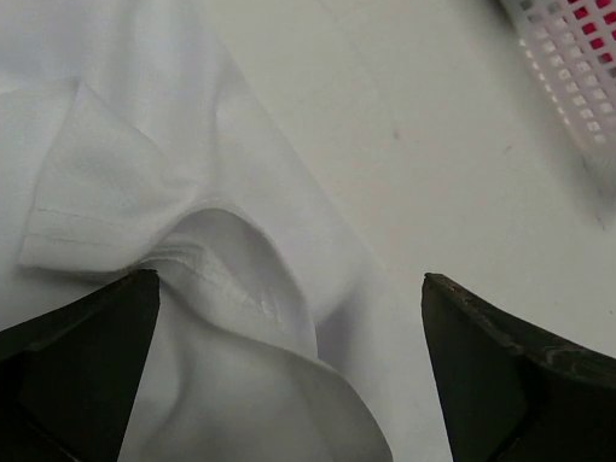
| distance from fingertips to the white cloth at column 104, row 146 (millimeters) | 72 |
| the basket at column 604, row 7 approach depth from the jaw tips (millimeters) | 189 |
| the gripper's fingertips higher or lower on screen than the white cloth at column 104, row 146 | lower |
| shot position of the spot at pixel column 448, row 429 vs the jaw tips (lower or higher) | lower |
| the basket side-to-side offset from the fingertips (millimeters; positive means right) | +177 |
